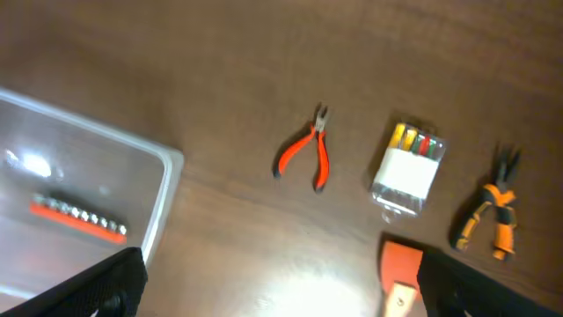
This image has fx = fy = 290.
**Say how far the tool tip is from the orange-and-black pliers near (315, 130). (Unit: inches)**
11.7 inches

**What's the horizontal offset of the orange scraper from the tool tip in this view, in inches?**
6.7 inches to the right

**how much further forward from the fingertips to the orange scraper
(Unit: inches)**
9.1 inches

